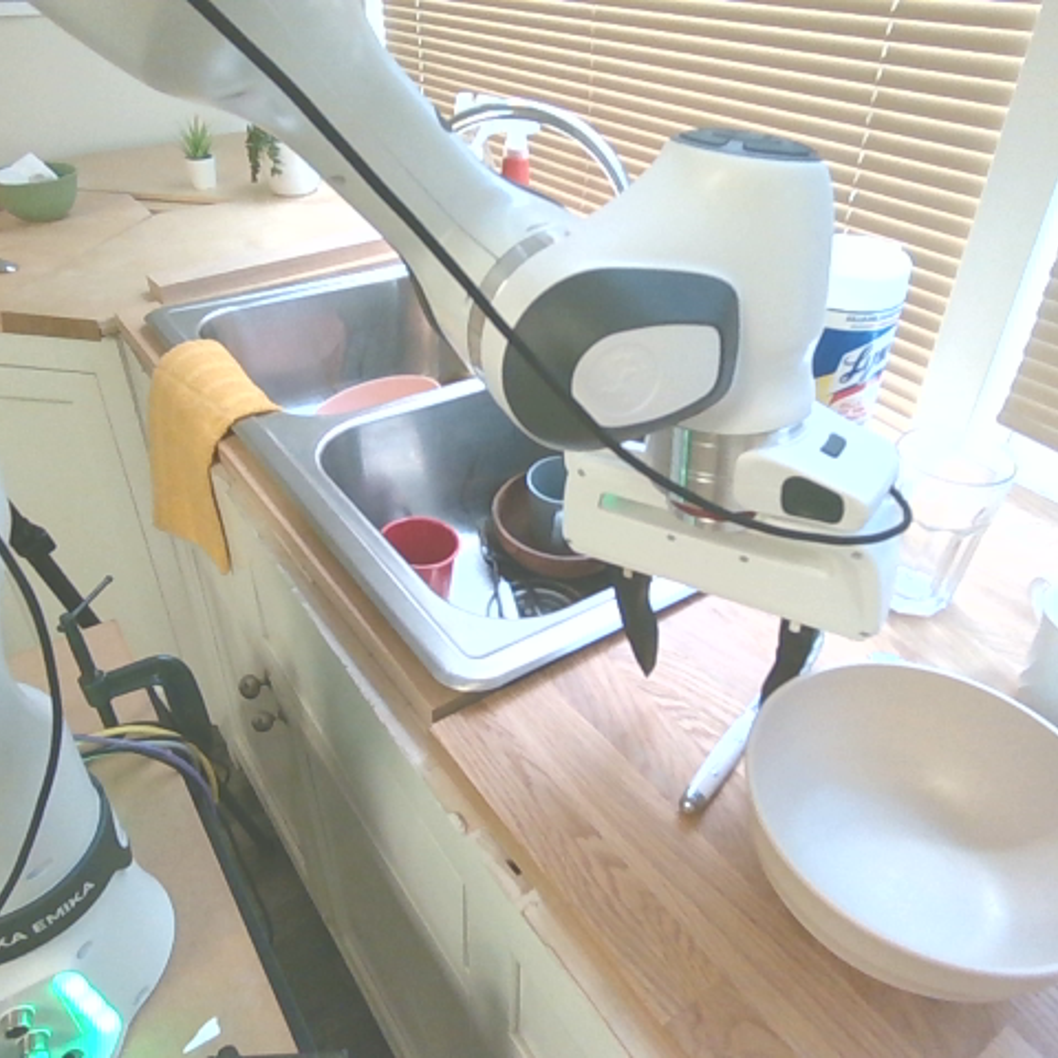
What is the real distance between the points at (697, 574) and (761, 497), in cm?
8.8
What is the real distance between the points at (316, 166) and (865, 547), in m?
0.325
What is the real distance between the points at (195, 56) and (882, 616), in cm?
40.4
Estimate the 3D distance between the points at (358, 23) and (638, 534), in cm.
30.8
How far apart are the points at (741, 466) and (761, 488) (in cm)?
1.6
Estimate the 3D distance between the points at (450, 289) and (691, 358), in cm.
13.1
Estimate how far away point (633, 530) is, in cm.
53.0
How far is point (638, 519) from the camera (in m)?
0.523
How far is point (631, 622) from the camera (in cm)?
58.3
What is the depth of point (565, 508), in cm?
55.4
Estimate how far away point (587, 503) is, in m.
0.541
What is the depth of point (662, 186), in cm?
37.5
